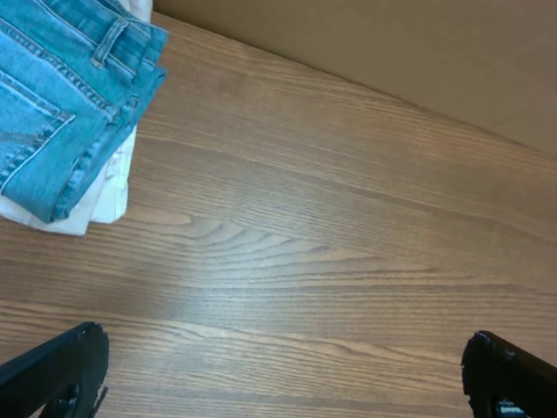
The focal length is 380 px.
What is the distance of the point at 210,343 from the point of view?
0.442m

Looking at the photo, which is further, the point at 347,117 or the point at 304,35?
the point at 347,117

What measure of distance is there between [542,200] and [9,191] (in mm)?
787

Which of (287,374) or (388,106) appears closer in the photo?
(287,374)

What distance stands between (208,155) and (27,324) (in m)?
0.268

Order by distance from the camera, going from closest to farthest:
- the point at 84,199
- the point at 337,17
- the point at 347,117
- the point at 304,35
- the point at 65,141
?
1. the point at 65,141
2. the point at 84,199
3. the point at 337,17
4. the point at 304,35
5. the point at 347,117

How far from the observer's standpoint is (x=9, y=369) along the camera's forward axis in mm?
67

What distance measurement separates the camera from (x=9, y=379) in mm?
64

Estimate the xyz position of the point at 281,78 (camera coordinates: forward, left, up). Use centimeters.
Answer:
(53.8, -0.4, 18.6)

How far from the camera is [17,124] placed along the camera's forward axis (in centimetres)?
33.8

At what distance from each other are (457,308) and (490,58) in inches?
14.00

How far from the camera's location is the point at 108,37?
350mm

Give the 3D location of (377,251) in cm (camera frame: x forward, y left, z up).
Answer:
(53.6, -14.2, -6.1)

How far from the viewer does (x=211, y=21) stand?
499 mm

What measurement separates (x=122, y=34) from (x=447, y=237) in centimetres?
51.2

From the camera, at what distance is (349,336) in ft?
1.638

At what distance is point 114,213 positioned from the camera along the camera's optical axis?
418 millimetres
